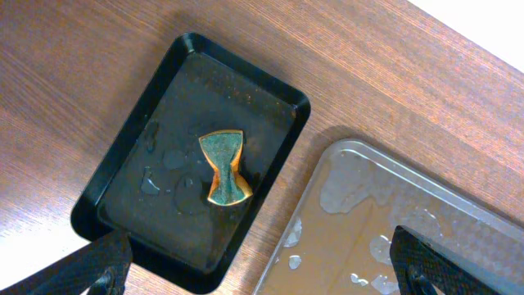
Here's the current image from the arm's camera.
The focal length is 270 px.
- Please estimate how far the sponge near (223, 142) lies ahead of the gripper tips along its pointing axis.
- about 225 mm
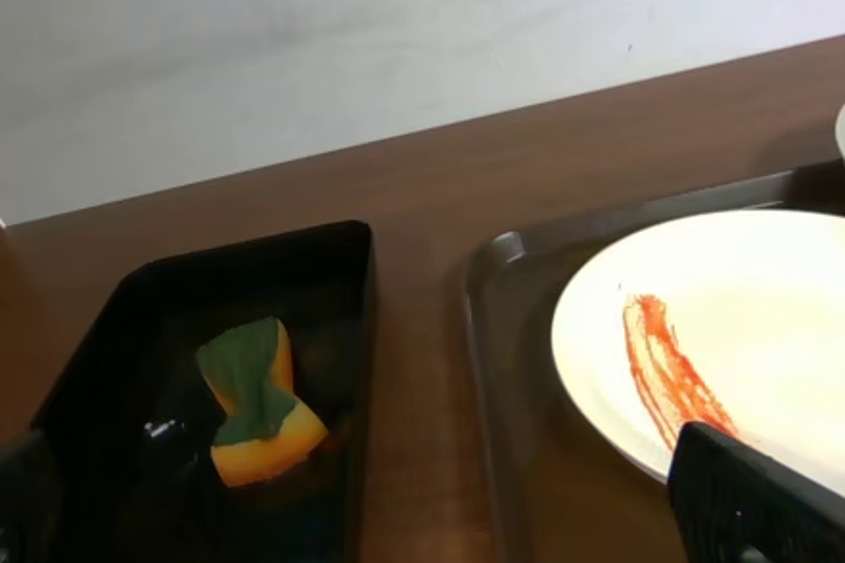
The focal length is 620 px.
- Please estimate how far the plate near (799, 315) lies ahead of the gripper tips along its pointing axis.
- about 184 mm
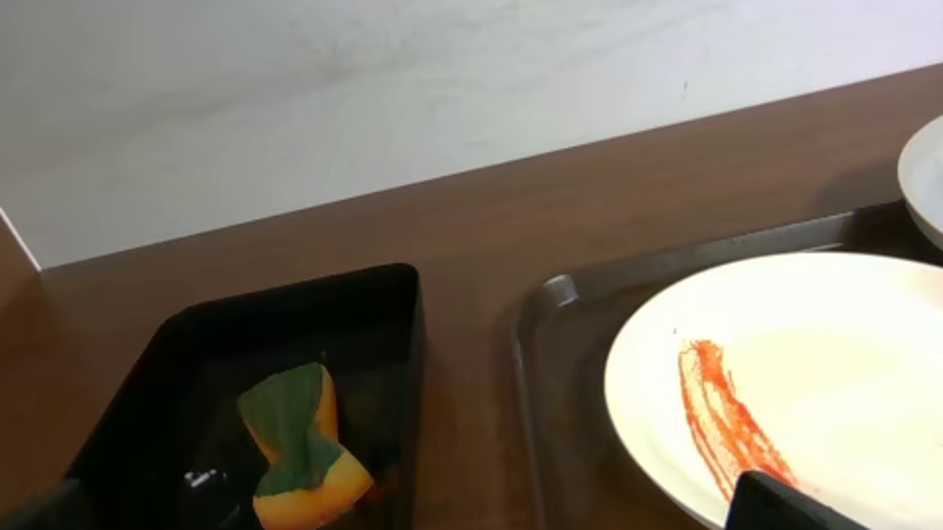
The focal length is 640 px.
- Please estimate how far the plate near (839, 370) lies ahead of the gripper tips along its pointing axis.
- about 182 mm
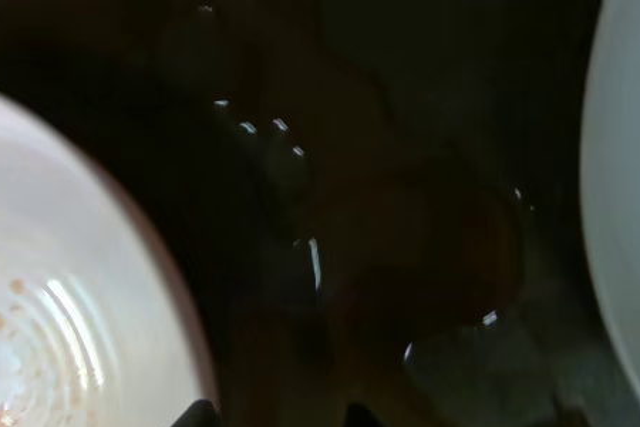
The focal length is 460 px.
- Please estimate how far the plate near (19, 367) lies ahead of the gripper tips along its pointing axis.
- about 47 mm
